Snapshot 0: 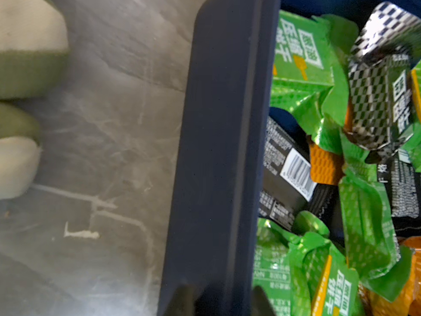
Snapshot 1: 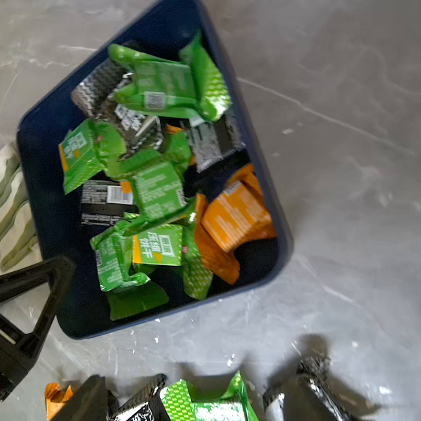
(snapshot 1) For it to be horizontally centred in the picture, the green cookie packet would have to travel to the right.
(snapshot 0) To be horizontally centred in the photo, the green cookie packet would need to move left.
